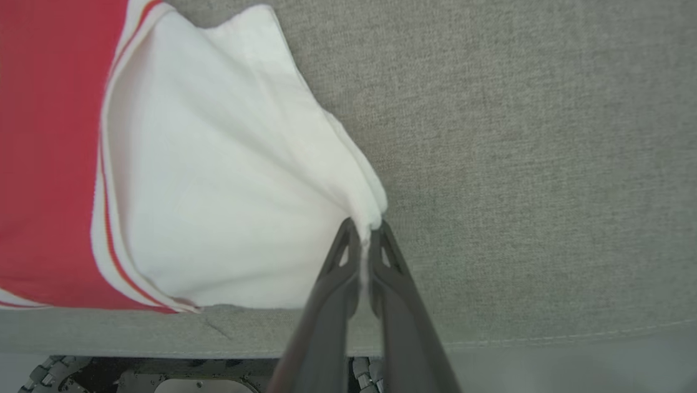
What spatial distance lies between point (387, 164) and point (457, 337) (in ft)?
0.336

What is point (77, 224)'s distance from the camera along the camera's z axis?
0.157 m

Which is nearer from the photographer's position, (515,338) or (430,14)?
(430,14)

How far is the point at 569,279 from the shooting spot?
0.147m

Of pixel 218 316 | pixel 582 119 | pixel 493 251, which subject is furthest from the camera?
pixel 218 316

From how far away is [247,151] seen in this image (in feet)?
0.465

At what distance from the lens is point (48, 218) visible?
161 mm

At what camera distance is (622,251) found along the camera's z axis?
14.0cm

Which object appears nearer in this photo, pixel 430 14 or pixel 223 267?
pixel 430 14

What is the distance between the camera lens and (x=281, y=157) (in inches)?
5.49

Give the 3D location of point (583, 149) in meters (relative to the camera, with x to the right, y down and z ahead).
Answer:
(0.104, -0.021, 0.132)

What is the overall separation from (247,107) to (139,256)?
9.4cm

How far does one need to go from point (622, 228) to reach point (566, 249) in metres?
0.027

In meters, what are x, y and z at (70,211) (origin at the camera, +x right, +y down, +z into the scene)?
(-0.146, 0.008, 0.158)

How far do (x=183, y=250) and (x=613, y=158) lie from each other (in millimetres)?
207

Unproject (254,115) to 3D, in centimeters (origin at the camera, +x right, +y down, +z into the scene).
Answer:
(-4.2, -3.7, 13.9)

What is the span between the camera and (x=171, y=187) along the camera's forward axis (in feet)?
0.492

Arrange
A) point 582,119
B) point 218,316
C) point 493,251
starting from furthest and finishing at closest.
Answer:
point 218,316 > point 493,251 > point 582,119

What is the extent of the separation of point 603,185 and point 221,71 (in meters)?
0.181

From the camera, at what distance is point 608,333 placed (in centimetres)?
15.2

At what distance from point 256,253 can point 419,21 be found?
0.423 ft

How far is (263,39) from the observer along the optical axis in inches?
5.30
